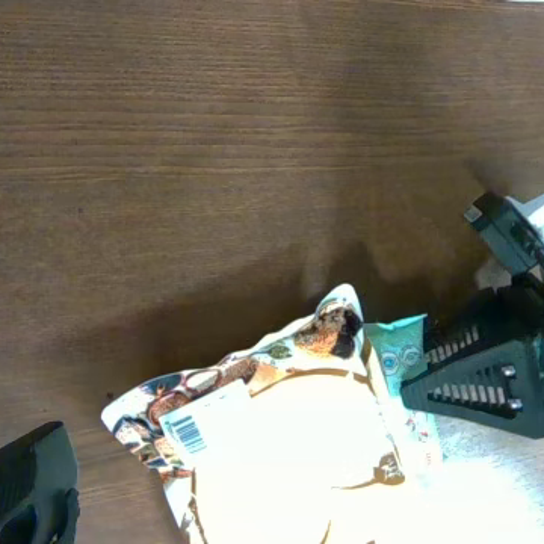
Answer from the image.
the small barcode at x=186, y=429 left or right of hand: Left.
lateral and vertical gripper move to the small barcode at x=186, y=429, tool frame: 2.8 inches left, 4.8 inches down.
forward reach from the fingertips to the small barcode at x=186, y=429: 5.3 inches.
